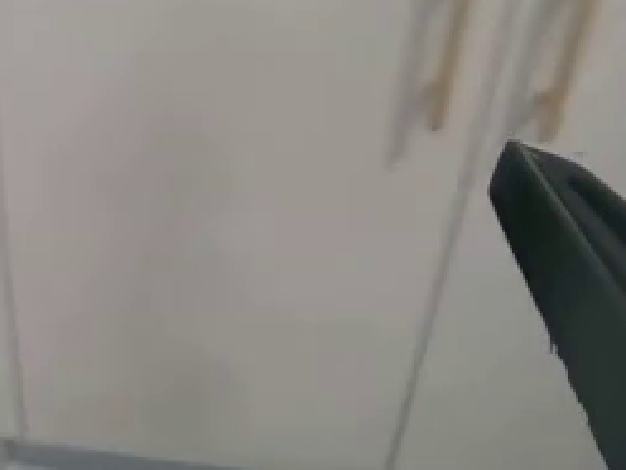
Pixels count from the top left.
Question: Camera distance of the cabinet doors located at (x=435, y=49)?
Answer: I'd estimate 656 mm.

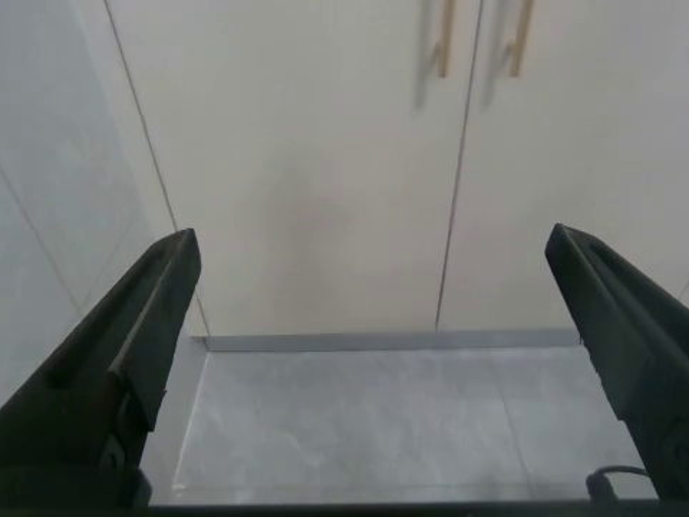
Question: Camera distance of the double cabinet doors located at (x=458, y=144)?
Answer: I'd estimate 619 mm.

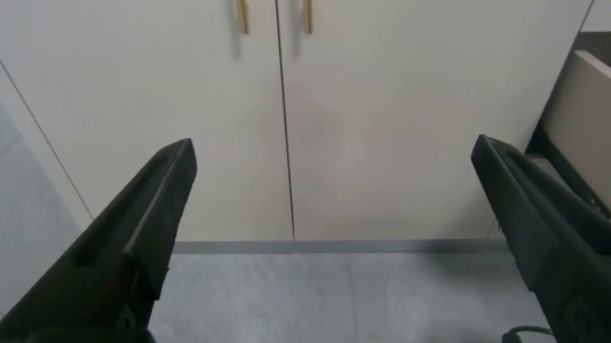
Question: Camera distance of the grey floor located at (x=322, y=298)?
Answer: I'd estimate 824 mm.

